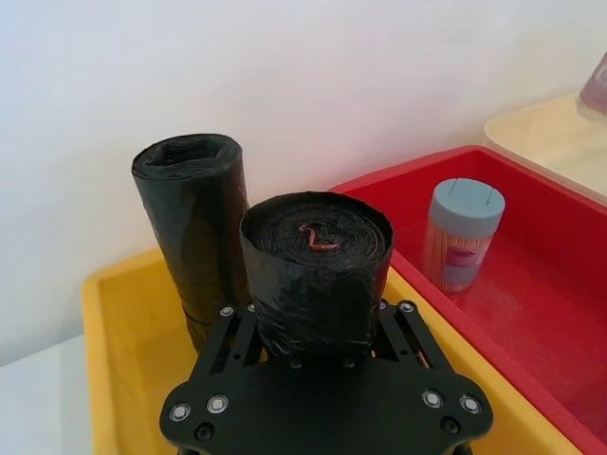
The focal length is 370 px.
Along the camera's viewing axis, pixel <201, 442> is 0.094 meters out.
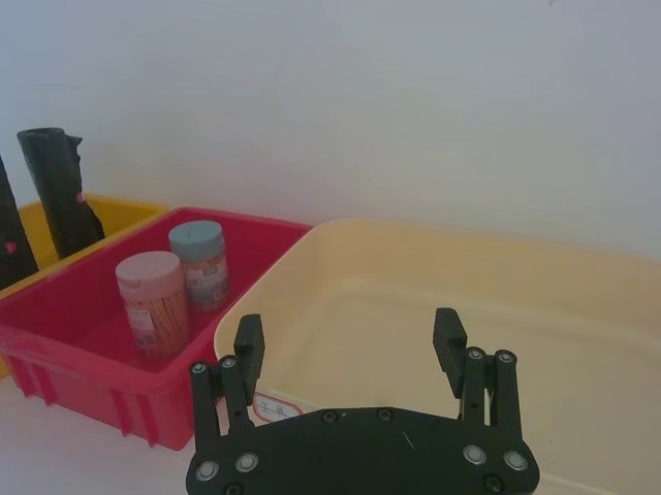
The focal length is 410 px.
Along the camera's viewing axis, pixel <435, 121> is 0.372 meters out.
